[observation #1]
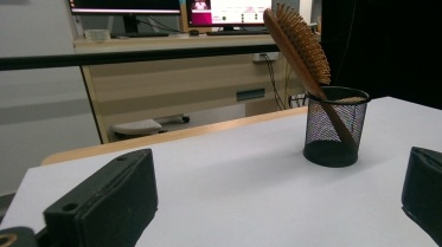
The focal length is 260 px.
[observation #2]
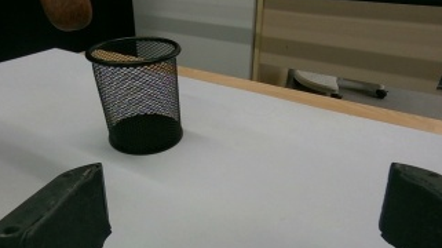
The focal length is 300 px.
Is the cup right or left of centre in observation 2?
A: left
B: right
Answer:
A
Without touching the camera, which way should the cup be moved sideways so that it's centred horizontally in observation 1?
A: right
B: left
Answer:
B
